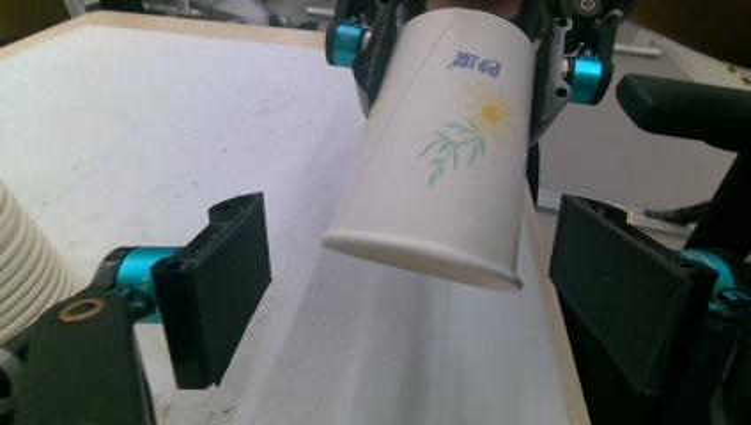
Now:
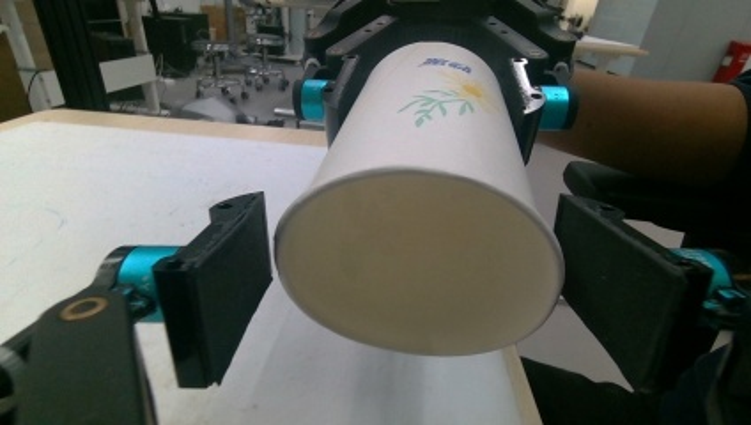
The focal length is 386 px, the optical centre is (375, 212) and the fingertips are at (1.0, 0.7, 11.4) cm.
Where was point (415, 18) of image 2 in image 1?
out of view
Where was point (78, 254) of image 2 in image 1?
[156, 157]
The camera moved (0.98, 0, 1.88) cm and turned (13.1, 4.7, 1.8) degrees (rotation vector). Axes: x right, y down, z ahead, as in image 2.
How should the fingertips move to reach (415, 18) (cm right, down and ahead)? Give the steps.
Match in image 1: out of view, so can't triangulate
Estimated depth ≈ 17.9 cm
Right of the camera = (x - centre x) * depth / focal length = (415 - 375) * 17.9 / 386 = 1.9 cm
Down from the camera = (y - centre y) * depth / focal length = (18 - 212) * 17.9 / 386 = -9.0 cm
From the fingertips = (right, down, depth) - fingertips = (1.9, -9.0, 17.9) - (1.0, 0.7, 11.4) = (0.9, -9.7, 6.5) cm
Would closing now pinch that exact spot? no
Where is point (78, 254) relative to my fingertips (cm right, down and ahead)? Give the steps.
Match in image 1: (156, 157)
Lens distortion: small
With the camera's turn undone = (156, 157) rotated by (-13.1, -4.7, -1.8) degrees = (113, 253)
Shift in x = 113 - 78 = 35 px
Pixels from centre = 113 - 375 = -262 px
Depth = (focal length * move right - pixels from centre * move ahead) / shift = (386 * 0.98 - (-262) * 1.88) / 35 = (378.28 - (-492.56)) / 35 = 870.84 / 35 = 24.9 cm
Right of the camera ≈ -19.4 cm
Down from the camera ≈ 2.7 cm
From the fingertips = (right, down, depth) - fingertips = (-19.4, 2.7, 24.9) - (1.0, 0.7, 11.4) = (-20.4, 2.0, 13.5) cm
Would closing now pinch that exact spot? no
